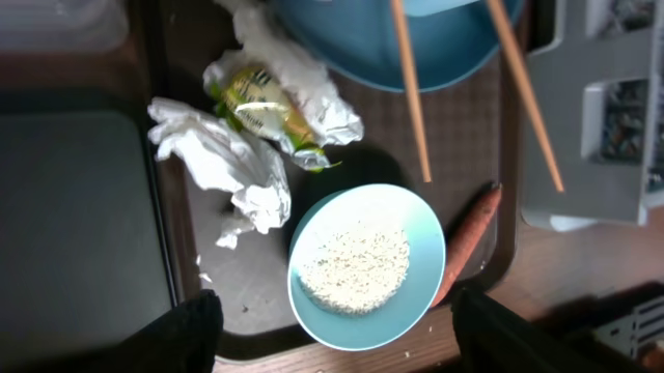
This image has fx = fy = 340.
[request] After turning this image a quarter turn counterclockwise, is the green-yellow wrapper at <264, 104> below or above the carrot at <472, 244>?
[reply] below
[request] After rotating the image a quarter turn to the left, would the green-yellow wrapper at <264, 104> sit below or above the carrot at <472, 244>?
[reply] below
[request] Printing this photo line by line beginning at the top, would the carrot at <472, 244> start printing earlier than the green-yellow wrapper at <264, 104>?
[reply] no
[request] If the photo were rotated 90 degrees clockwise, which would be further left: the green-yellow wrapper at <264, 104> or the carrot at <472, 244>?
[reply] the carrot
